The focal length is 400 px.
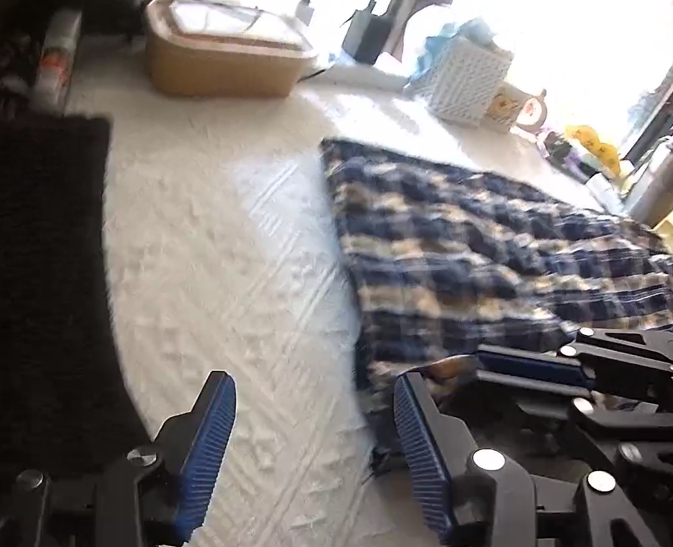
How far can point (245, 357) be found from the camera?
191 millimetres

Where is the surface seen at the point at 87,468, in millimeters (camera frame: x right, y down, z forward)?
(-93, 74, 113)

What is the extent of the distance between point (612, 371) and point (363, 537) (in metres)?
0.146

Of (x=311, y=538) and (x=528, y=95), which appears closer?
(x=311, y=538)

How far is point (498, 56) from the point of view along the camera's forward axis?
404 millimetres

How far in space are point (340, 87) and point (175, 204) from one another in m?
0.283

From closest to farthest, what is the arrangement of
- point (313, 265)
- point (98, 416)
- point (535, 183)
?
point (98, 416) → point (313, 265) → point (535, 183)

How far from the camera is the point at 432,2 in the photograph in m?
0.461

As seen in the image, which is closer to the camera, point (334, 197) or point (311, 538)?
point (311, 538)

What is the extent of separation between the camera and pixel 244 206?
255 mm

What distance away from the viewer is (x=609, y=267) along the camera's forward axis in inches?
12.58

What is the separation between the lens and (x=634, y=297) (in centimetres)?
31.0

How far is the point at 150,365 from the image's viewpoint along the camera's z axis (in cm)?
16.7

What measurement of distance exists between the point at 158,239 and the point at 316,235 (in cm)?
10.3

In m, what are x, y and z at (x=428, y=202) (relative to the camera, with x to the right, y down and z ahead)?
(0.069, -0.053, 0.287)

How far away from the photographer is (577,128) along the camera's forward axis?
1.802 ft

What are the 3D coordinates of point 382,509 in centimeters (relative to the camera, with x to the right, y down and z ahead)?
(2.4, 11.4, 16.6)

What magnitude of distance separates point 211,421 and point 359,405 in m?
0.119

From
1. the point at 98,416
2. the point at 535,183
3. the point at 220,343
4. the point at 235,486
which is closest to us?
the point at 98,416

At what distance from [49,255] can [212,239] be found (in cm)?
9.9

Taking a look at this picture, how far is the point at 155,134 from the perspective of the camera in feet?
0.875

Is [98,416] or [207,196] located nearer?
[98,416]

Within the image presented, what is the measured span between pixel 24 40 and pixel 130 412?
0.306m
